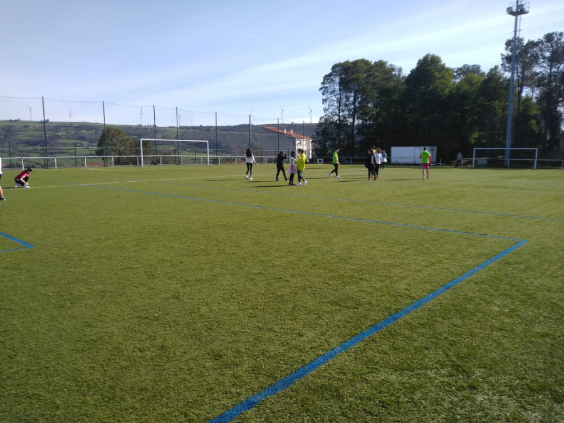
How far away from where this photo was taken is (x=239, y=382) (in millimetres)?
2613

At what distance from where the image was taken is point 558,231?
7453 millimetres

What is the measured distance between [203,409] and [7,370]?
158 cm

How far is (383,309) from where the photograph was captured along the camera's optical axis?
3.80 metres

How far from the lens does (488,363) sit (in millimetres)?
2855

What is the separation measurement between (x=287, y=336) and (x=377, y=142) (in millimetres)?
50002

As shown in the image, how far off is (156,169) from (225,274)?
29.2 metres

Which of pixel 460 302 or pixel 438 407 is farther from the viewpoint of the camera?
pixel 460 302

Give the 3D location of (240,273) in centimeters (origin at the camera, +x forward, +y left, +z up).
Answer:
(491, 55, -81)

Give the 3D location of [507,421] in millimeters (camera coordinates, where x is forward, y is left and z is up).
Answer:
(2248, -1355, -1259)

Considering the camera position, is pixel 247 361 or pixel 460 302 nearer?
pixel 247 361

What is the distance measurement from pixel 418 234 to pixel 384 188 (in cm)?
893

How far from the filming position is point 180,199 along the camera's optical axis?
40.8 feet

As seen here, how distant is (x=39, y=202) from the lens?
37.9ft

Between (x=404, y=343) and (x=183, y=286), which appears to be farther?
(x=183, y=286)

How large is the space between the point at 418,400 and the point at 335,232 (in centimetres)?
502

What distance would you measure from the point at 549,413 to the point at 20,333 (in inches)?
161

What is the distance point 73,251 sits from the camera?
5961 millimetres

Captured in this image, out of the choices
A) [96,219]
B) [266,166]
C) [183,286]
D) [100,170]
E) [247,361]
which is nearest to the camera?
[247,361]

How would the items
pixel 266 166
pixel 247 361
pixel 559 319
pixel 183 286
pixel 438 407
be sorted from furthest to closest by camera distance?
1. pixel 266 166
2. pixel 183 286
3. pixel 559 319
4. pixel 247 361
5. pixel 438 407

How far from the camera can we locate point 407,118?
162ft

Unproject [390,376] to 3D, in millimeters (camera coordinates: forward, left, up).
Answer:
(2684, -774, -1180)

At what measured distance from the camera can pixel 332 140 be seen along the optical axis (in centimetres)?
5550
